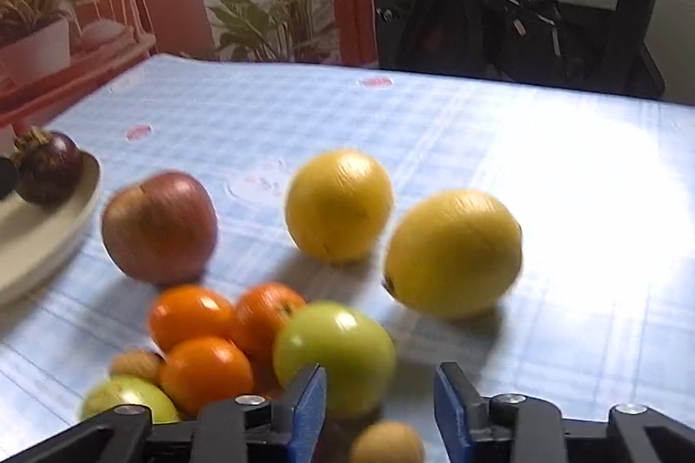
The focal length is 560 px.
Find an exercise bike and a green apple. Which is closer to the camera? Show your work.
Exercise bike: at (459, 7), depth ≈ 111.5 cm
Green apple: at (332, 337), depth ≈ 19.9 cm
Comparison: 19.9 < 111.5
Closer: green apple
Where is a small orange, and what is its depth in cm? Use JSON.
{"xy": [185, 313], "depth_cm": 23.9}
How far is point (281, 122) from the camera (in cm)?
44.3
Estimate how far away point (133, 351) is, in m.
0.23
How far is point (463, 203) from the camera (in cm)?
23.2
